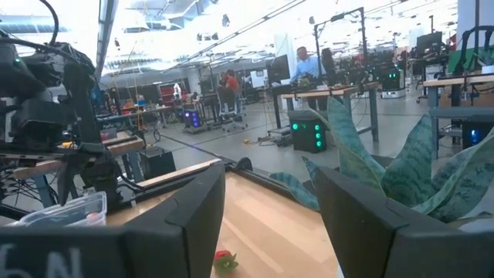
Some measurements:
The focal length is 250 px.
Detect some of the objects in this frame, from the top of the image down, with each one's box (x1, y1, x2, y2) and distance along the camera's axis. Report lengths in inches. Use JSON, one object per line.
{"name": "black computer monitor", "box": [416, 32, 442, 55], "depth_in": 155.8}
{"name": "black computer monitor", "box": [267, 55, 291, 84], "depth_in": 177.9}
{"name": "wooden workbench", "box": [423, 74, 494, 159], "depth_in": 102.3}
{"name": "wooden workbench", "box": [282, 82, 380, 99], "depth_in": 133.5}
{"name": "office chair", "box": [218, 87, 248, 132], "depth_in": 212.0}
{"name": "green leafy plant", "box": [272, 97, 494, 222], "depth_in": 7.9}
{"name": "black computer tower", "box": [184, 109, 203, 127], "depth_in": 210.7}
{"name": "black computer tower", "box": [289, 110, 327, 153], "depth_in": 145.4}
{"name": "black computer tower", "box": [462, 121, 494, 149], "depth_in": 85.7}
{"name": "black computer tower", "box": [140, 146, 176, 180], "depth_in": 102.7}
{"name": "wooden workbench", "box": [107, 172, 337, 278], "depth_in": 18.2}
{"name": "green leafy plant", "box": [213, 250, 239, 276], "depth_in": 14.9}

